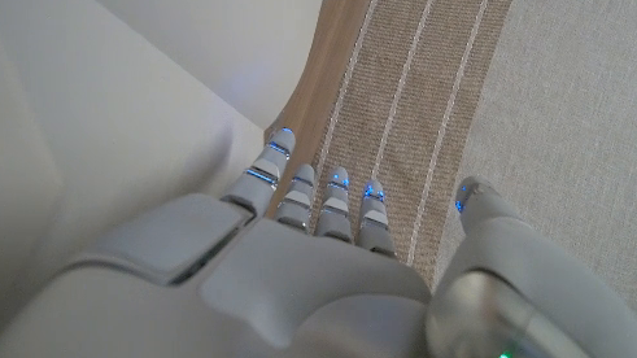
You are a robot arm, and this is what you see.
Can you tell me which is farther away, point (25,239) or point (319,44)? Answer in a sentence.
Out of point (25,239) and point (319,44), the one further from the camera is point (319,44).
Find the real distance, not the image one, between the pale file at pixel (60,121) and point (328,100). Answer in a sentence.
In the real scene, the pale file at pixel (60,121) and point (328,100) are separated by 17.2 in, point to point.
Quick one: depth of point (402,116)? Answer in a sentence.
Seen from the camera, point (402,116) lies at a depth of 22.1 in.
How far back from the lens is point (238,65)? Answer in a sentence.
The scene depth at point (238,65) is 7.9 in.
